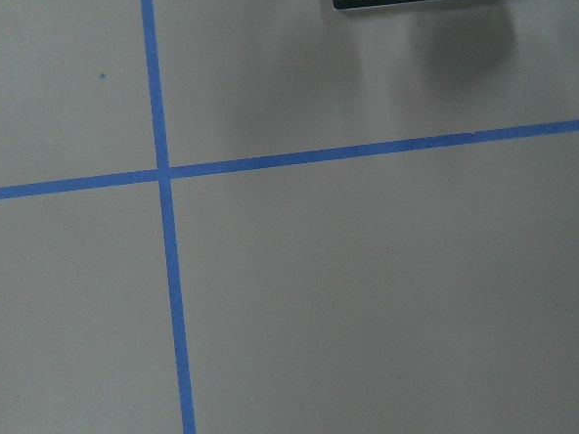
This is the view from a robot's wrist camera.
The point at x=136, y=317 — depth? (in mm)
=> That's 380 mm.
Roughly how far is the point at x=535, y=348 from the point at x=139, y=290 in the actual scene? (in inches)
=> approx 13.3 in
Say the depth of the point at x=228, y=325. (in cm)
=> That's 38.1 cm.
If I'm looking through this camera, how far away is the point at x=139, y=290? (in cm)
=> Approximately 38.2 cm.
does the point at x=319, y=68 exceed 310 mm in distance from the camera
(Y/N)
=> Y
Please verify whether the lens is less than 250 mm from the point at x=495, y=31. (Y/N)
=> N
